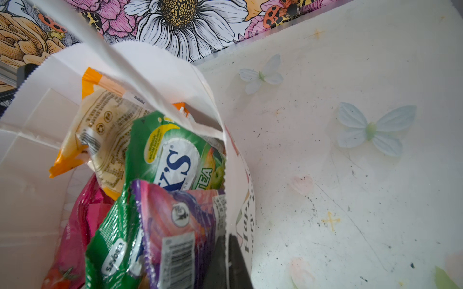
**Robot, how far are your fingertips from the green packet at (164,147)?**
7.7 cm.

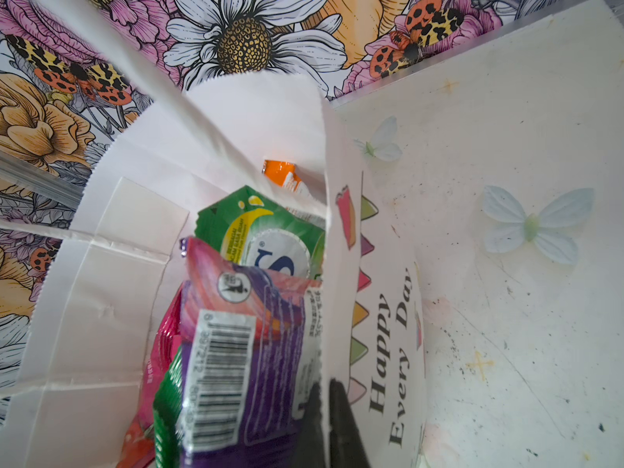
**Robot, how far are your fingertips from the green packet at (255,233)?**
7.8 cm.

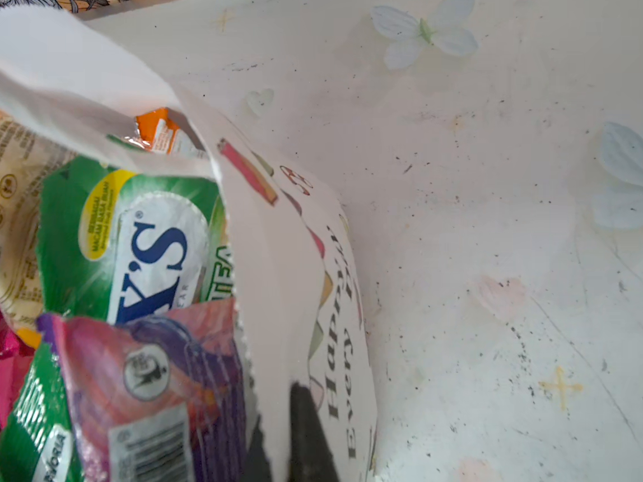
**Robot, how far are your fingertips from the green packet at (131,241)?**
7.5 cm.

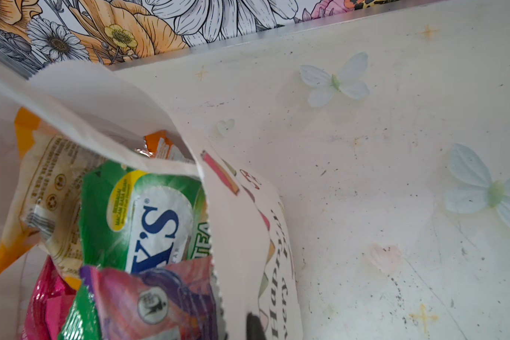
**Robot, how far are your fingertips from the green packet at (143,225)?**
7.2 cm.

